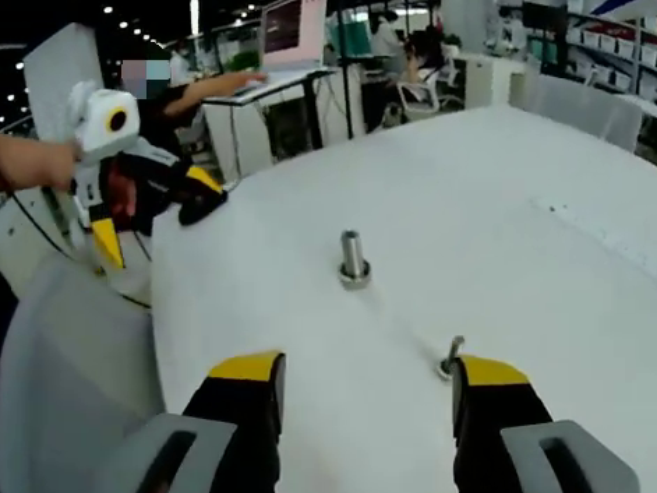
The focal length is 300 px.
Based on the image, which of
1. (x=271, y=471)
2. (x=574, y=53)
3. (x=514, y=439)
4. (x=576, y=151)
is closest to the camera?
(x=514, y=439)

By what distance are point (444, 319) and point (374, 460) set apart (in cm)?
15.3

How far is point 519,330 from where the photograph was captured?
0.241 metres

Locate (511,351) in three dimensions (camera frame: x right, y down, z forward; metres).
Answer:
(0.167, 0.101, 0.226)

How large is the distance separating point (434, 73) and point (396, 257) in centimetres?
206.6

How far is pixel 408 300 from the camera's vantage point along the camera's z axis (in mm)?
300

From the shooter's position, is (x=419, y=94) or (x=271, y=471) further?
(x=419, y=94)

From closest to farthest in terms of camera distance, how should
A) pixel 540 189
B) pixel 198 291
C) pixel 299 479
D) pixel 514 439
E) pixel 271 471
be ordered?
pixel 514 439, pixel 271 471, pixel 299 479, pixel 198 291, pixel 540 189

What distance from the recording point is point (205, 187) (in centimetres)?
30.6

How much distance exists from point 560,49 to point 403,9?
2058 mm

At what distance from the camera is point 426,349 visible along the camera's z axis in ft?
0.824

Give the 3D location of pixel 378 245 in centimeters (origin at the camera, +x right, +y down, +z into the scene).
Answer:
(6.4, -0.2, 37.6)

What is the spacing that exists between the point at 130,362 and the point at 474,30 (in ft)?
13.497

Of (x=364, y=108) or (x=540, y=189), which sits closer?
(x=540, y=189)

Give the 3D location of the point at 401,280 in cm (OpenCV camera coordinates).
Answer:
(8.1, 3.8, 32.4)

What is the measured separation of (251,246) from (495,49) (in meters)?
3.691

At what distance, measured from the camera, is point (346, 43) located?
1451mm

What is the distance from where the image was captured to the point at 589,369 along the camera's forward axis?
181 mm

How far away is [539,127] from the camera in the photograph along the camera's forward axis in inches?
26.00

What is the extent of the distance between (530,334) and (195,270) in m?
0.420

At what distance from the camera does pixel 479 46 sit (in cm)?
265.5

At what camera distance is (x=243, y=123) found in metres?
1.893

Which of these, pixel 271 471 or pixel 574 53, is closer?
pixel 271 471
